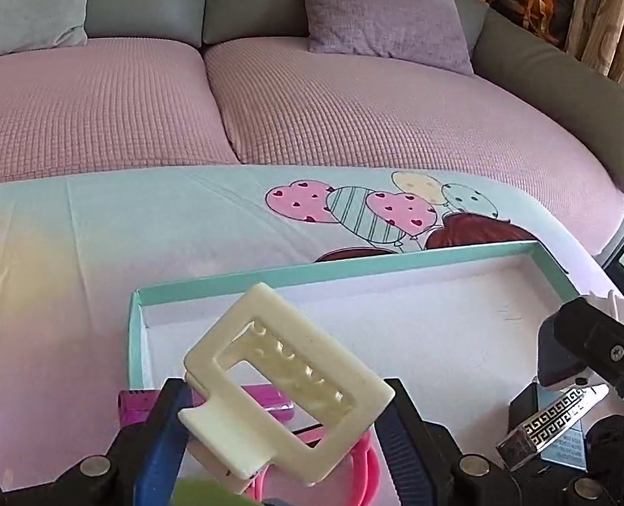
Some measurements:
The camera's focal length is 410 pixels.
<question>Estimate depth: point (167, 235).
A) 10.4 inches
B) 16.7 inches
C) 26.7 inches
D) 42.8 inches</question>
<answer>A</answer>
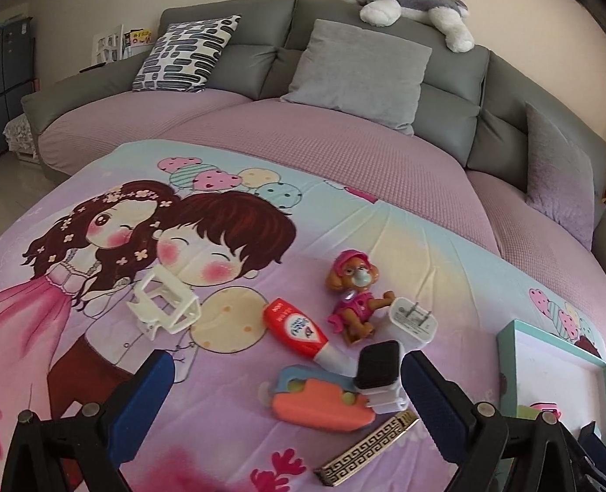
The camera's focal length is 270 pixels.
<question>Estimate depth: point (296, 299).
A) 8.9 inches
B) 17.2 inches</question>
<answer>A</answer>
